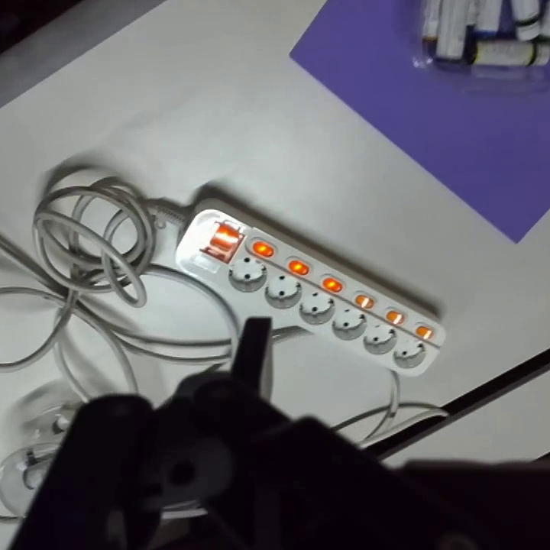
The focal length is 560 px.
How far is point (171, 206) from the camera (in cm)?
56.2
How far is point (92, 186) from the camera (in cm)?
54.0
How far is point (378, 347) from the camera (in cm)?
63.8
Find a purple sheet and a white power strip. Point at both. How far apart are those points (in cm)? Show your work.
Purple sheet: at (506, 146), depth ≈ 59.0 cm
White power strip: at (278, 281), depth ≈ 58.9 cm
Offset across the image ≈ 27.9 cm
Depth offset = 59.0 - 58.9 = 0.1 cm
Distance = √(offset across the image² + depth offset²) = √(27.9² + 0.1²) = 27.9 cm
